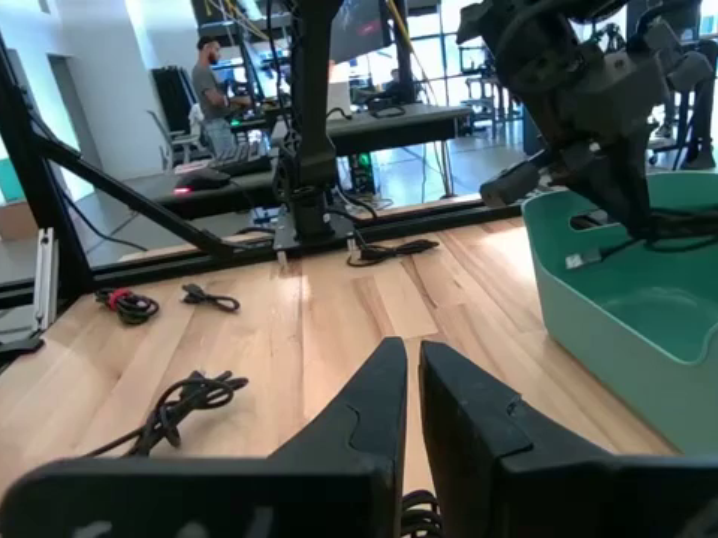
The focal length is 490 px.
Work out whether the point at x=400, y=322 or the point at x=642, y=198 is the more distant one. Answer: The point at x=400, y=322
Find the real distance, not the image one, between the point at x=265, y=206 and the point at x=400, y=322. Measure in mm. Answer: 630 mm
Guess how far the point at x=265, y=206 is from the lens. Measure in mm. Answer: 1065 mm
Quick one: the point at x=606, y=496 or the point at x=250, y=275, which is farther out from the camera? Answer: The point at x=250, y=275
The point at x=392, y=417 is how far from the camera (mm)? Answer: 69 mm
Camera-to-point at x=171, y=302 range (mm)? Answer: 661 mm
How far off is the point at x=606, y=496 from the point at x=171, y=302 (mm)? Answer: 680 mm
